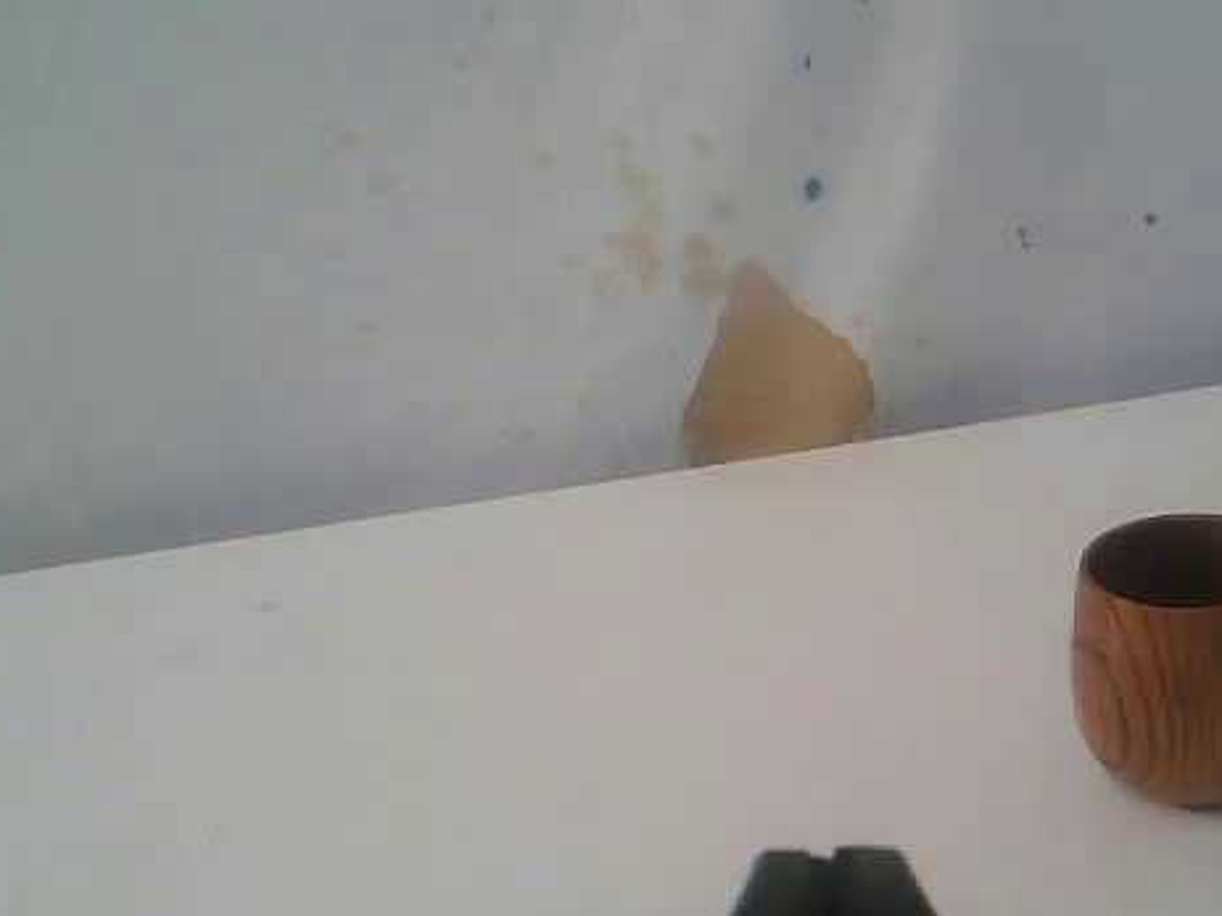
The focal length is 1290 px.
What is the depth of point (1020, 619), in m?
0.54
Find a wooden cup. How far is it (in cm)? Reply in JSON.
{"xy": [1194, 663], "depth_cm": 37.8}
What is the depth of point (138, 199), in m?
0.68
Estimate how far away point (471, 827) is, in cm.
46.1
